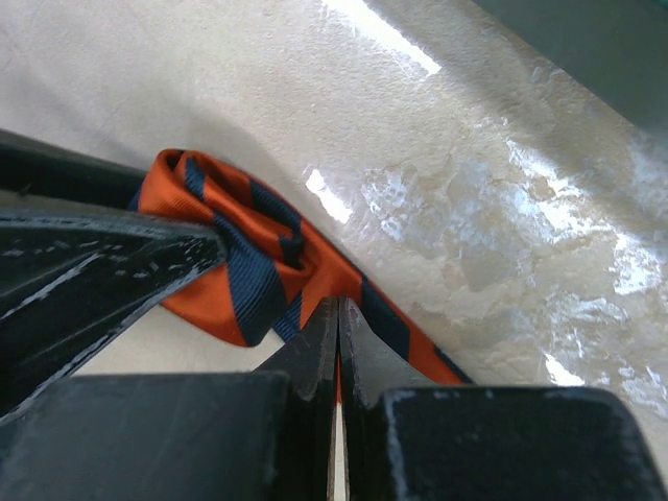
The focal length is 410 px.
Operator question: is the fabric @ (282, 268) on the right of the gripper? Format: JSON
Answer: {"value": false}
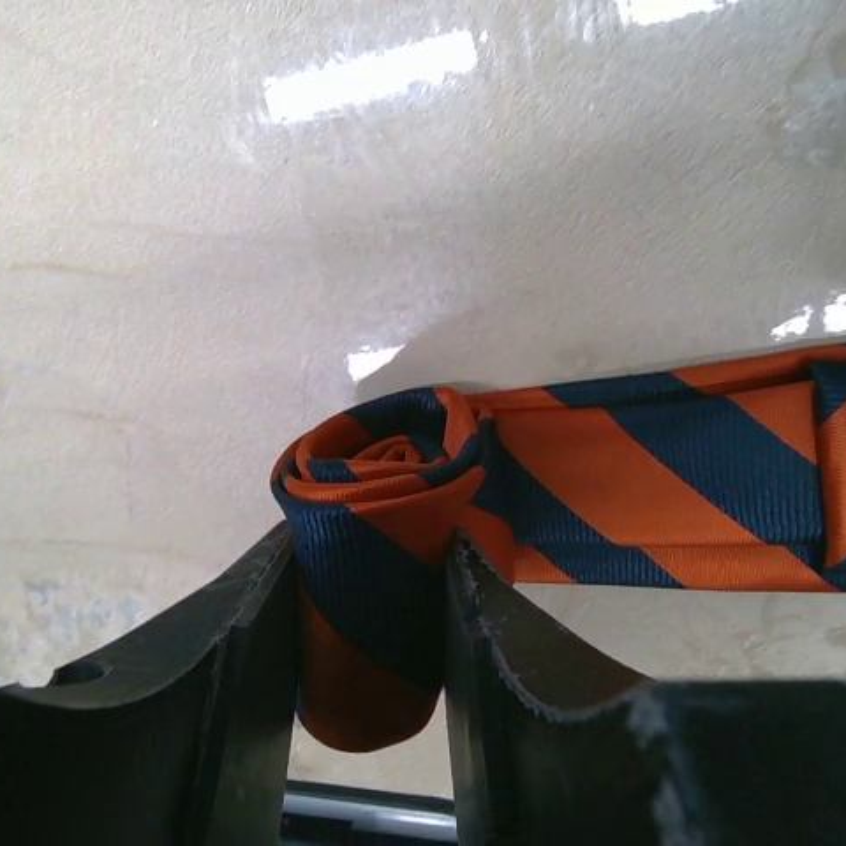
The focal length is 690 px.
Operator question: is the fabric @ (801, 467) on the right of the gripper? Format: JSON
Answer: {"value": true}
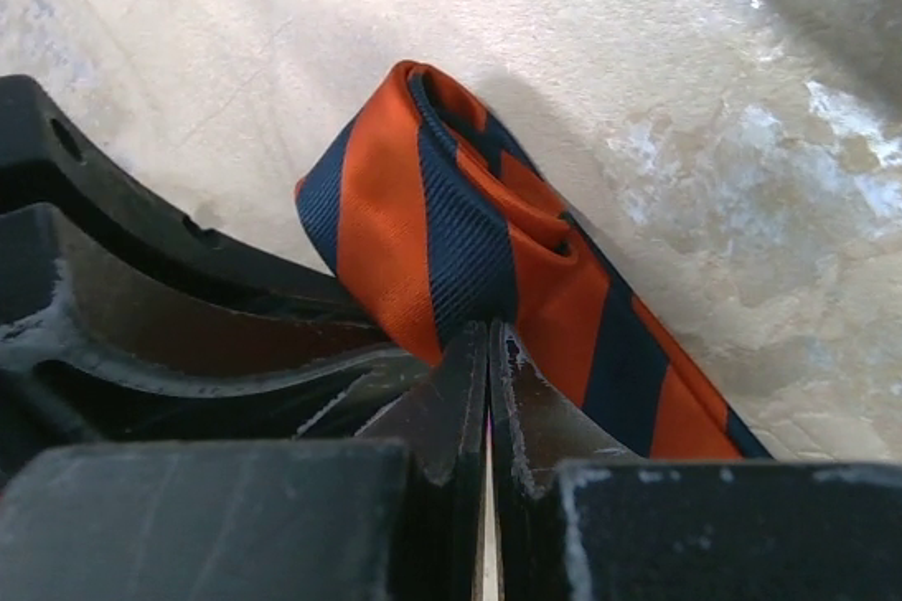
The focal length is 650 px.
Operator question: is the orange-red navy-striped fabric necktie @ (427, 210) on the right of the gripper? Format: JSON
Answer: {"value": false}
